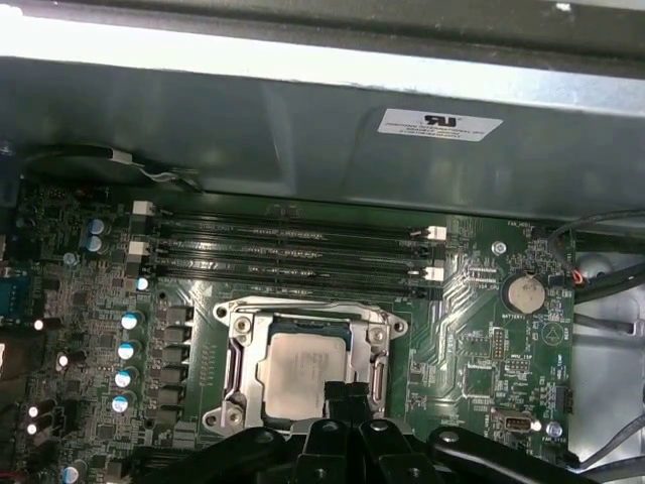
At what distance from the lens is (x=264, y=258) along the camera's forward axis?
8.30 inches

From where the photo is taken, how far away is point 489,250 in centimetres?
21.7

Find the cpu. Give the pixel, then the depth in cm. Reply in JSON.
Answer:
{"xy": [299, 366], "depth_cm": 20.1}

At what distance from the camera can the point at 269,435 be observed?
0.362 ft

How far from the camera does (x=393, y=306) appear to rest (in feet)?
0.700

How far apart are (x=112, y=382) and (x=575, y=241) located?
27.0cm

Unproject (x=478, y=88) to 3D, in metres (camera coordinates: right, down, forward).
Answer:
(0.027, -0.027, 0.068)

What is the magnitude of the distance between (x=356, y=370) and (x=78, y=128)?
16.0cm

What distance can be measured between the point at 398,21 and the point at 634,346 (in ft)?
0.834

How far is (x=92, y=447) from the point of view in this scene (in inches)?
7.99

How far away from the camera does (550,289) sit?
217 mm

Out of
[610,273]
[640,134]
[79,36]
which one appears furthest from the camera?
[610,273]

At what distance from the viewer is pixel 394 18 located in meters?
0.066

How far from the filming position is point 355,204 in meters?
0.214

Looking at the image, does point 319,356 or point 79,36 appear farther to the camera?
point 319,356

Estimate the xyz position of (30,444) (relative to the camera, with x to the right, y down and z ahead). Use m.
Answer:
(-0.145, 0.099, 0.199)

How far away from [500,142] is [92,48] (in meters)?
0.103

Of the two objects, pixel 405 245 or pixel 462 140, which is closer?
pixel 462 140
